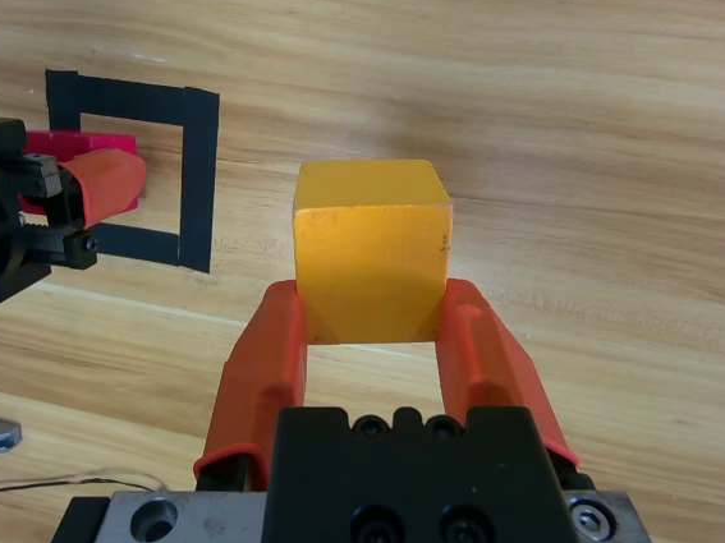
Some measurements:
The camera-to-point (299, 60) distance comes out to 253mm.
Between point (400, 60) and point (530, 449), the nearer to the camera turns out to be point (530, 449).
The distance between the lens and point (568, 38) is 235mm.
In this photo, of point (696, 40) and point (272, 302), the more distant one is point (696, 40).
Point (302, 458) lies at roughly 74mm from the camera.
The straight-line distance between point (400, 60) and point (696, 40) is 134mm.
